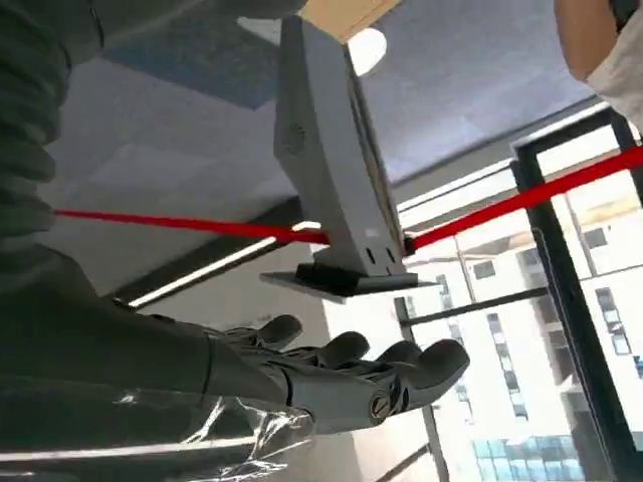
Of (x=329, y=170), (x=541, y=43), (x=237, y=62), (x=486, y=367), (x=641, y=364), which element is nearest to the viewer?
(x=329, y=170)

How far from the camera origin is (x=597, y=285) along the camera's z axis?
2938 millimetres

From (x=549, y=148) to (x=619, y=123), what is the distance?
48.4cm

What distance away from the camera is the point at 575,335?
289.7 cm

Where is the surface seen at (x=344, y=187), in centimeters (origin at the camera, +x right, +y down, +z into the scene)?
(6.8, -15.7, 127.0)

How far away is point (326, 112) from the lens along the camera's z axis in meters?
1.35

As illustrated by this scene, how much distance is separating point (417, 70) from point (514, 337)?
7.603ft

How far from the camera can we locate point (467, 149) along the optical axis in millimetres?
3298

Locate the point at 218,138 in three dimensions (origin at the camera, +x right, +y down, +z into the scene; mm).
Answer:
(-515, -519, 2223)

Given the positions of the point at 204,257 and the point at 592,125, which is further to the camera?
the point at 204,257

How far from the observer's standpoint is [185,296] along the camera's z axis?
4192 millimetres

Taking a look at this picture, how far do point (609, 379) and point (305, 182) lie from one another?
2.73m

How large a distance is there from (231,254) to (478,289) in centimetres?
213.7

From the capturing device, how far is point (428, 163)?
341.4 cm

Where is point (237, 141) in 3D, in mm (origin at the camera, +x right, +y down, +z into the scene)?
(-434, -521, 2297)

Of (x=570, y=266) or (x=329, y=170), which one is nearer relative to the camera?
(x=329, y=170)

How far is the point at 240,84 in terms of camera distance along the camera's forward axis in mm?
1845

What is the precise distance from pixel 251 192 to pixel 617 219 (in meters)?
2.55

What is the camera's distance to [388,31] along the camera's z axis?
1.83m

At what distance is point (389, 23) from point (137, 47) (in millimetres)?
984

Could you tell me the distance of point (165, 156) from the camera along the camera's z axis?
7.486 ft

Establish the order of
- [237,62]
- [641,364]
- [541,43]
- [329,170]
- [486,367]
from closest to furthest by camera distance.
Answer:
[329,170] < [237,62] < [541,43] < [641,364] < [486,367]

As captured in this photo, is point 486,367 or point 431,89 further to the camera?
point 486,367
